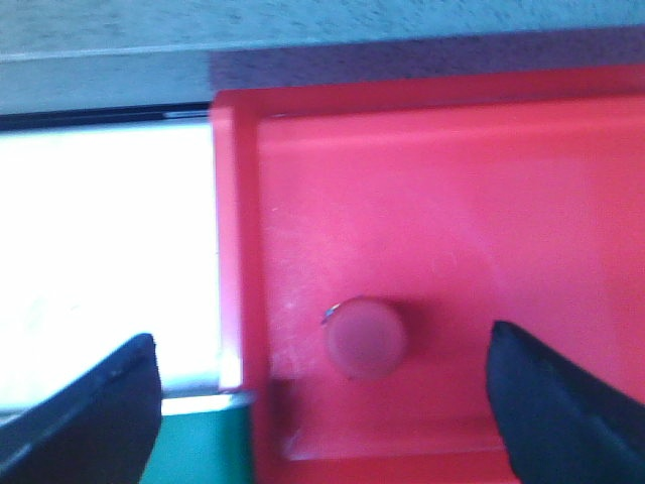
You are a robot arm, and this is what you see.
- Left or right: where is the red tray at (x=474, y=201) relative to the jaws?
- right
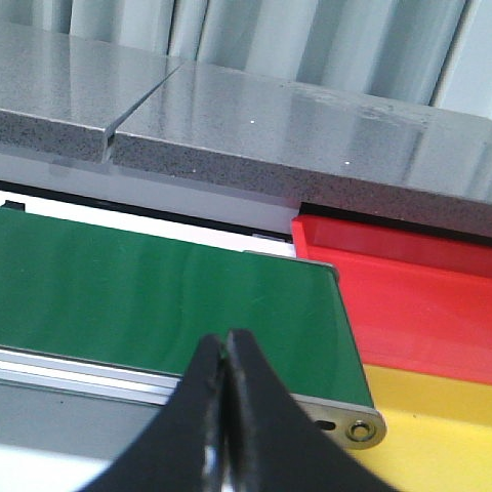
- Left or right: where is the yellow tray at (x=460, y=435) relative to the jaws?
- right
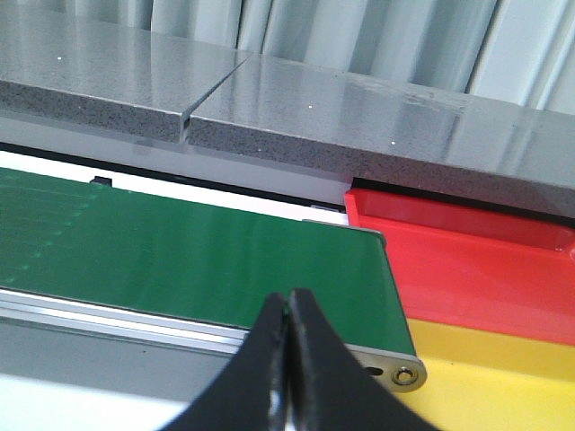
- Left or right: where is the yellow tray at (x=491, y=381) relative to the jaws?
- right
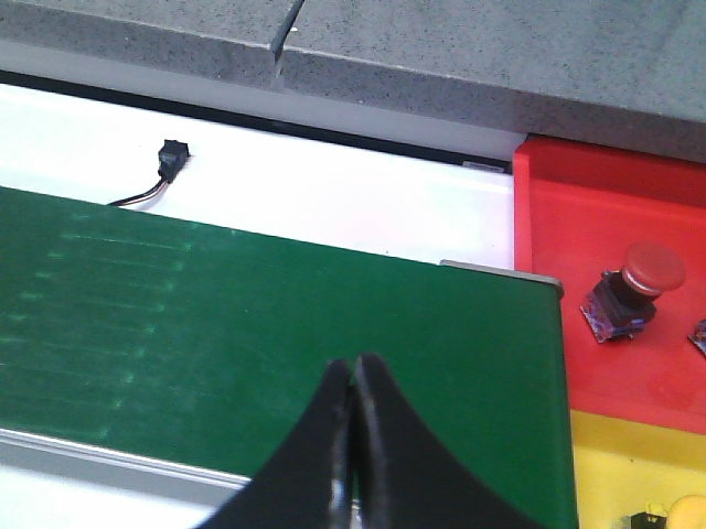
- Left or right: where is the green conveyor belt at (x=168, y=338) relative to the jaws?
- left
